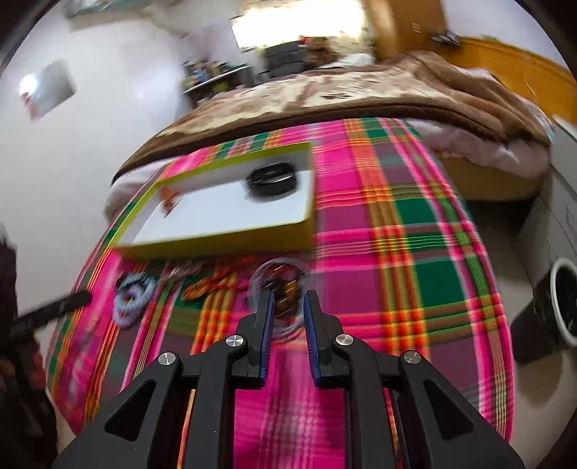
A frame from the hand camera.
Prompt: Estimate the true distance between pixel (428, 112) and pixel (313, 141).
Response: 342 millimetres

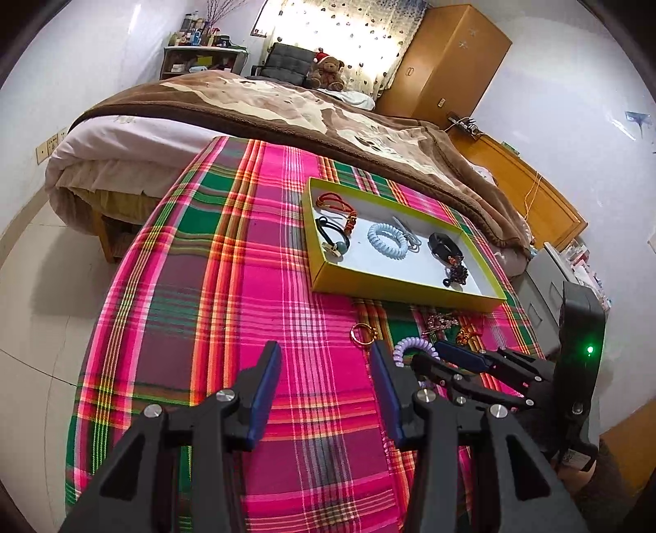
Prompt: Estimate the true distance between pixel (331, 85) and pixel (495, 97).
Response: 1542 millimetres

